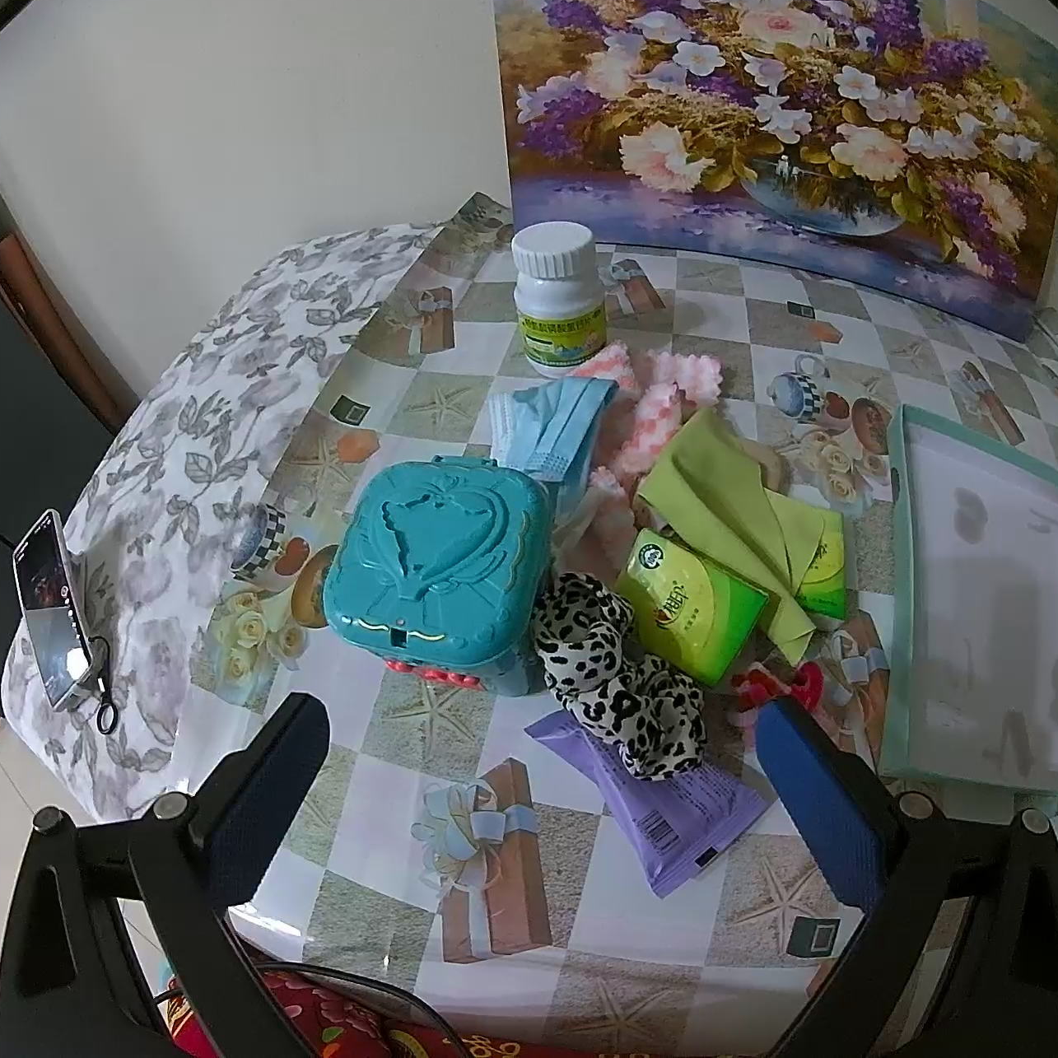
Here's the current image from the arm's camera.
Prompt: In pixel coordinates where y counts downward from the top row, which of the purple packet seen at (680, 822) or the green tissue pack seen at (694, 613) has the larger y value?
Response: The purple packet.

Prompt: Which half of a mirrored copy of this photo contains the green tissue pack, left or right?
Response: Left.

Prompt: On a centred gripper, which side is a bumper pad against the green tissue pack least needed, left or right?
Response: Left.

Prompt: If the camera pans right, does the green cloth seen at (703, 483) leave the frame earlier or later than whatever is at the centre right now?
Response: Later.

Prompt: When the green cloth seen at (703, 483) is dragged toward the photo's centre, which side of it trails, right or left?
Response: Right.

